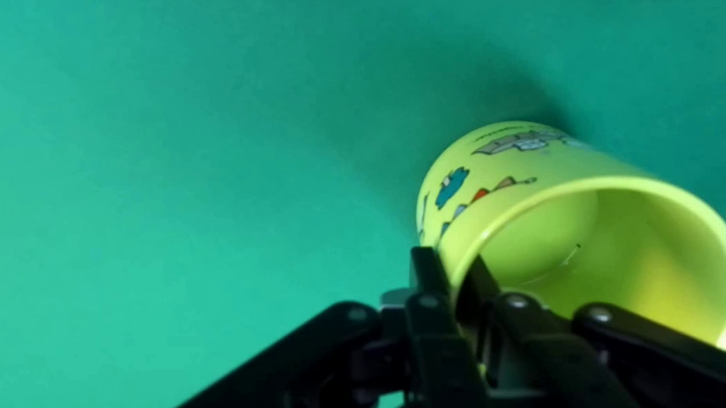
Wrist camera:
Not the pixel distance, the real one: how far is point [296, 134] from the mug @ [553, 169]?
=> approximately 120 millimetres
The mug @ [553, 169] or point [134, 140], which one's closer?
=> the mug @ [553, 169]
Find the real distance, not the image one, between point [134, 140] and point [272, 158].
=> approximately 65 millimetres
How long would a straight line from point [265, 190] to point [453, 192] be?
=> approximately 100 millimetres
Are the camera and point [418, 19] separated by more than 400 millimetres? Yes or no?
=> no
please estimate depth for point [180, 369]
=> approximately 278 millimetres
